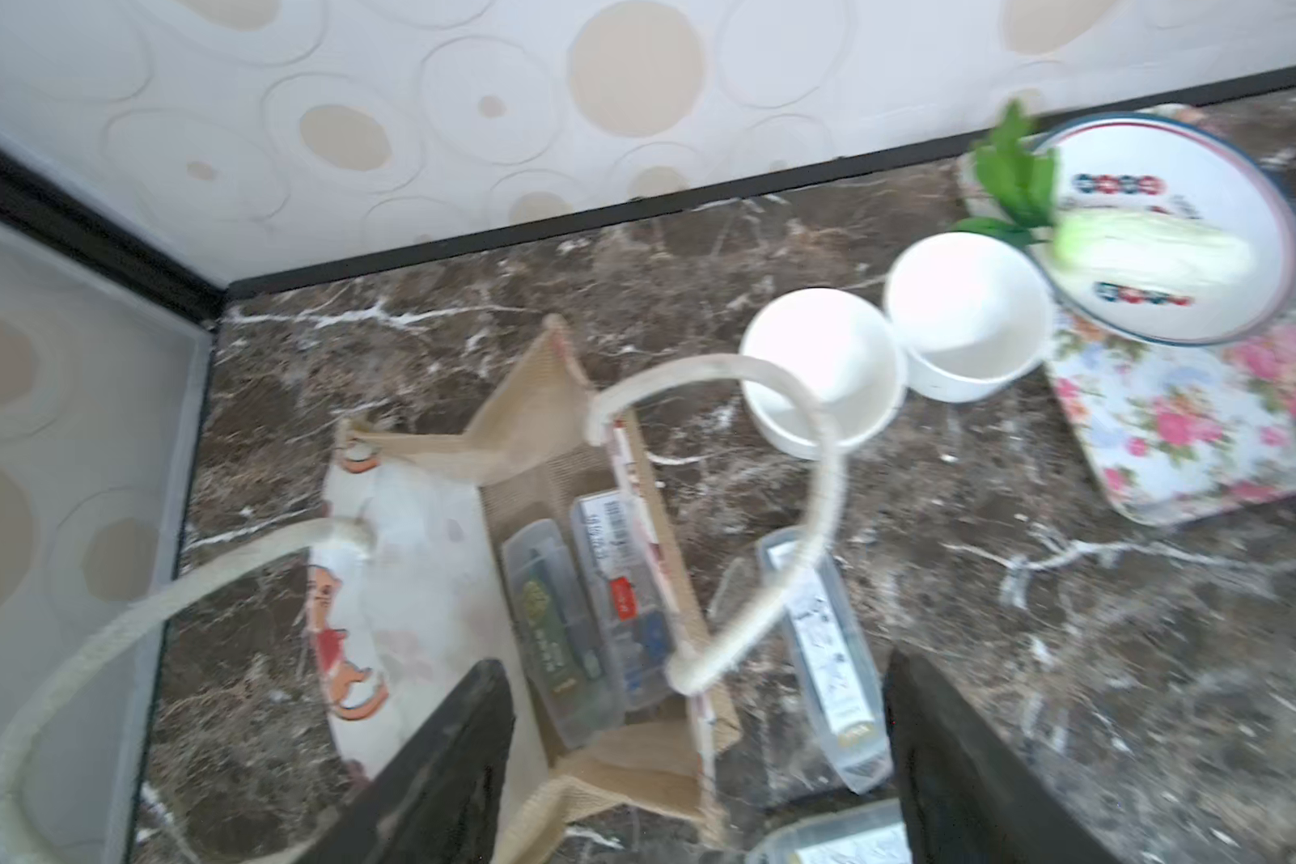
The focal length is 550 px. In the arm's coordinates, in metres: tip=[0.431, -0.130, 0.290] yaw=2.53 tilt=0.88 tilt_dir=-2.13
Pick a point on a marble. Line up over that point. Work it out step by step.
Marble: pixel (1230, 672)
Spot straight below the gripper: (717, 661)
Error right in the picture: about 0.304 m
Error up in the picture: about -0.010 m
Picture right, in the arm's axes = (cos(yaw), sin(yaw)) = (cos(2.53), sin(2.53)) = (-0.819, 0.574)
Picture up, in the arm's axes = (-sin(yaw), cos(yaw)) = (-0.574, -0.819)
Move = error right * picture right + error up * picture up = 0.304 * (-0.819, 0.574) + (-0.010) * (-0.574, -0.819) = (-0.243, 0.183) m
Target = tip + move = (0.431, -0.130) + (-0.243, 0.183) = (0.188, 0.053) m
Length of the move = sqrt((-0.243)^2 + 0.183^2) = 0.304 m
Lined up before moving (within 0.02 m)? 0.304 >= 0.02, so no
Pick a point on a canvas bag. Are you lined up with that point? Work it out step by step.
Canvas bag: pixel (425, 497)
Spot straight below the gripper: (717, 661)
Error right in the picture: about -0.174 m
Error up in the picture: about 0.079 m
Picture right, in the arm's axes = (cos(yaw), sin(yaw)) = (cos(2.53), sin(2.53)) = (-0.819, 0.574)
Picture up, in the arm's axes = (-sin(yaw), cos(yaw)) = (-0.574, -0.819)
Move = error right * picture right + error up * picture up = -0.174 * (-0.819, 0.574) + 0.079 * (-0.574, -0.819) = (0.097, -0.165) m
Target = tip + move = (0.431, -0.130) + (0.097, -0.165) = (0.528, -0.295) m
Length of the move = sqrt(0.097^2 + (-0.165)^2) = 0.191 m
Lined up (within 0.02 m)? 0.191 >= 0.02, so no
